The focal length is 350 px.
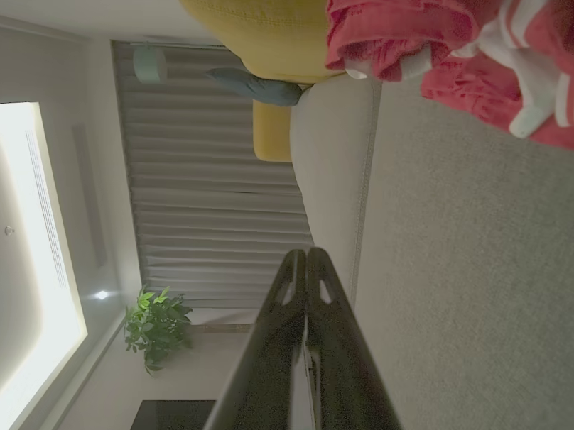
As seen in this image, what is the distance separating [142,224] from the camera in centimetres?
414.9

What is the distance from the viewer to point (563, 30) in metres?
0.09

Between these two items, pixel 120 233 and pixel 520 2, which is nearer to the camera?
pixel 520 2

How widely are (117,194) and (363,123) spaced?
3918 mm

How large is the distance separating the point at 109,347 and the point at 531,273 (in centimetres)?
437.1

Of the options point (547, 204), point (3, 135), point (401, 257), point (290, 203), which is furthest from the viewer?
point (290, 203)

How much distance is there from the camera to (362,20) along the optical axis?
0.461 feet

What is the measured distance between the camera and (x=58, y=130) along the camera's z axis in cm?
323.7

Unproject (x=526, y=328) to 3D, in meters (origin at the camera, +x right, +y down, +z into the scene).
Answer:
(0.111, 0.053, 0.153)

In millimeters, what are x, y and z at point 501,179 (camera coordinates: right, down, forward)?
(109, -18, 172)

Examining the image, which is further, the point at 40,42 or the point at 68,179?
the point at 68,179

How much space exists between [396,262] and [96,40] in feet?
13.51

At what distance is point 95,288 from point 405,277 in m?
4.25

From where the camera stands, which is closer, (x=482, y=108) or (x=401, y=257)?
(x=482, y=108)

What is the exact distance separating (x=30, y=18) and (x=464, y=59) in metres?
3.09

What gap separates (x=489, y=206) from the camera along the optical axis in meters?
0.18

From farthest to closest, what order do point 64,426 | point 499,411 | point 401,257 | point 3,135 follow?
point 64,426 → point 3,135 → point 401,257 → point 499,411

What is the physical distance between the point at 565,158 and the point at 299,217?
13.042ft

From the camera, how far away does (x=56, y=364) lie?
3089mm

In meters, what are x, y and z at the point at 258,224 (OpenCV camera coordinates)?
(-0.330, 0.116, 4.162)

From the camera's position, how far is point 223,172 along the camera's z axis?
156.35 inches

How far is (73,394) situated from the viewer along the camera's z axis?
10.242ft

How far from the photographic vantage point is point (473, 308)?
191mm
